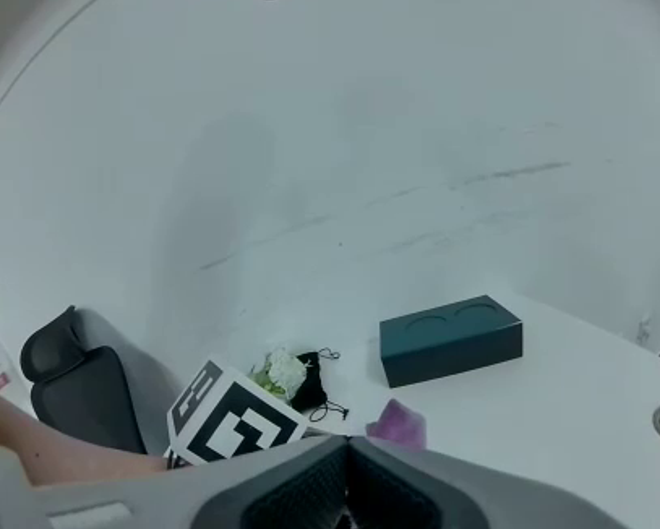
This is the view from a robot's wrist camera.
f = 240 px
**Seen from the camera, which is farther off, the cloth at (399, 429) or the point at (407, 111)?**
point at (407, 111)

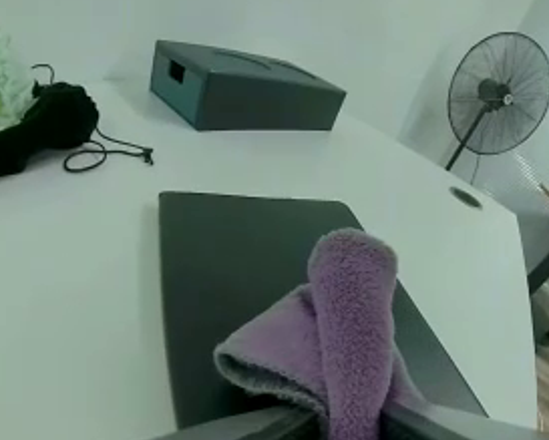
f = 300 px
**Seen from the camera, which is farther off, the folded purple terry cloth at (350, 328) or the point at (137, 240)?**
point at (137, 240)

